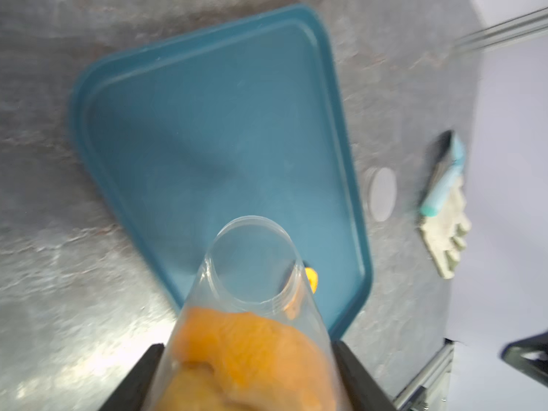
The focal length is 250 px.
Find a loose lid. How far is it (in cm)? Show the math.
Location: (383, 195)
Opposite edges: (380, 167), (380, 221)
Size in pixels = 221 - 167 = 54 px
Real size: about 6.9 cm
Distance = focal length * real size / size in pixels = 250 * 6.9 / 54 = 31.9 cm
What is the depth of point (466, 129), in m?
0.535
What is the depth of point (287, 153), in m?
0.214
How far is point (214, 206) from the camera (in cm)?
17.6
